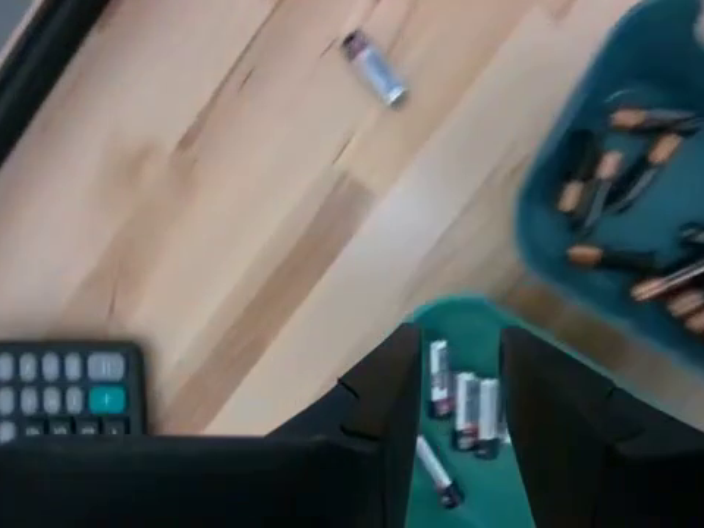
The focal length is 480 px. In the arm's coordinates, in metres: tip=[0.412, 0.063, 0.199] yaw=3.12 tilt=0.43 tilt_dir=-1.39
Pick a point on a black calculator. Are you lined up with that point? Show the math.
Black calculator: pixel (33, 387)
Going straight down, the gripper lands at: (463, 321)
Error right in the image ~ -0.277 m
Error up in the image ~ -0.043 m
Image right, in the arm's axes = (cos(yaw), sin(yaw)) = (cos(3.12), sin(3.12)) = (-1.000, 0.022)
Image up, in the arm's axes = (-sin(yaw), cos(yaw)) = (-0.022, -1.000)
Move = error right * image right + error up * image up = -0.277 * (-1.000, 0.022) + (-0.043) * (-0.022, -1.000) = (0.278, 0.037) m
Target = tip + move = (0.412, 0.063) + (0.278, 0.037) = (0.690, 0.100) m
Length of the move = sqrt(0.278**2 + 0.037**2) = 0.280 m
Lined up (within 0.02 m)? 0.280 >= 0.02, so no
